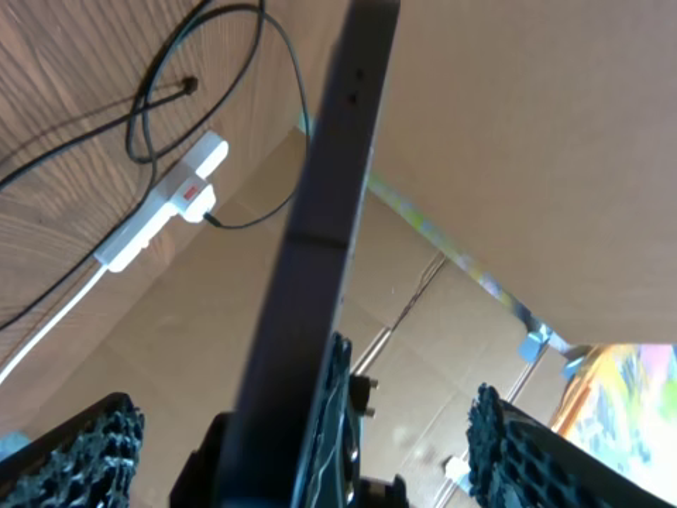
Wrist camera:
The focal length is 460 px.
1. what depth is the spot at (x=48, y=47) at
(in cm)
24.2 cm.
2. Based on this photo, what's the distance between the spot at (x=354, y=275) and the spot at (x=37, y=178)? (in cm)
74.3 cm.
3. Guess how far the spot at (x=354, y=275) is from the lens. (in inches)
39.6 in.
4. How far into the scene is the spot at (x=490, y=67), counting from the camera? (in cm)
57.1 cm.
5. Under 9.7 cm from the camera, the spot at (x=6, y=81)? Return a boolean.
False
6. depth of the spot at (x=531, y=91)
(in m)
0.565 m.
